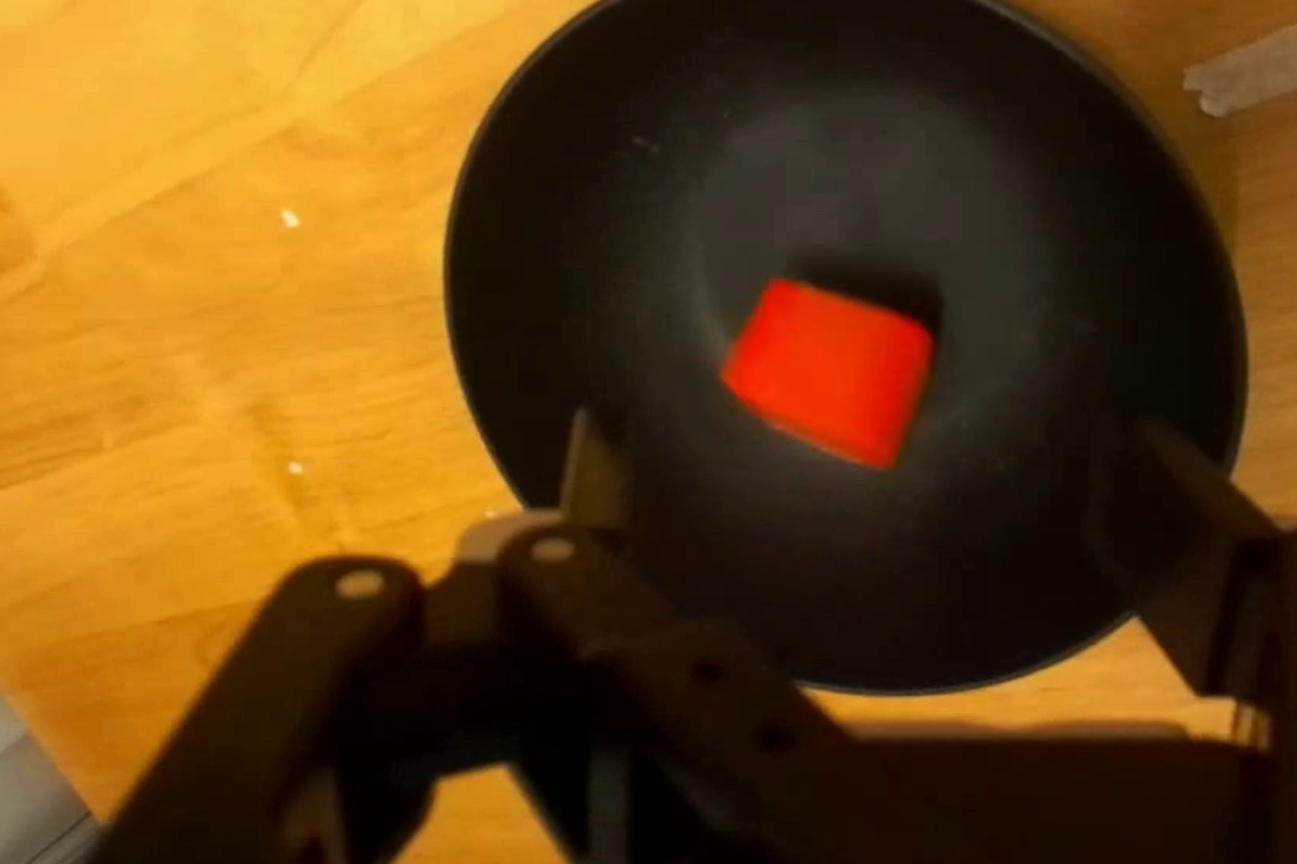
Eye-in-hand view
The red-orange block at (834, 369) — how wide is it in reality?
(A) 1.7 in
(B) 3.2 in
(A)
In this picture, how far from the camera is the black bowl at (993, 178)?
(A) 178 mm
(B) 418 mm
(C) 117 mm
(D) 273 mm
(D)
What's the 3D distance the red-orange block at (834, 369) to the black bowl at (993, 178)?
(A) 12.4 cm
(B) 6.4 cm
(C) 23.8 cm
(B)
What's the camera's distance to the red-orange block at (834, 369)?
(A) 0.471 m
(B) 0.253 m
(B)
